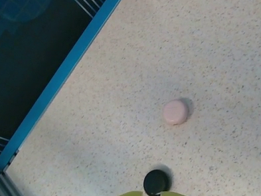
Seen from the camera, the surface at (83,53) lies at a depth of 735 mm.
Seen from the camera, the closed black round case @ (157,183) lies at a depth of 434 mm.
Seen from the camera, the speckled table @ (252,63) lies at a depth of 456 mm.
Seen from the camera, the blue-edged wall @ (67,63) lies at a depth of 756 mm.
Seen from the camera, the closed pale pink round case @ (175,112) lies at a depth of 476 mm.
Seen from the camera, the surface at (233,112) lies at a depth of 437 mm.
